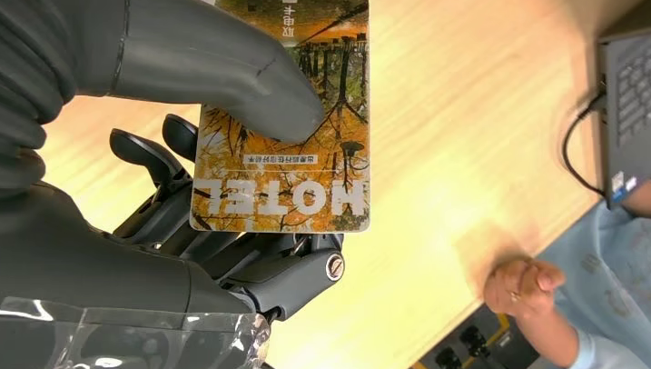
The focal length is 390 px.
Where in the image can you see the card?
(282, 176)

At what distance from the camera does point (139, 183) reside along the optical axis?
0.794ft

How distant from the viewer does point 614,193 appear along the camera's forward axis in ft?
1.59

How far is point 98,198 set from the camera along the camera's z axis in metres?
0.23

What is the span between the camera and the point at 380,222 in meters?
0.35

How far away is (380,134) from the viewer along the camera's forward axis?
0.31 metres
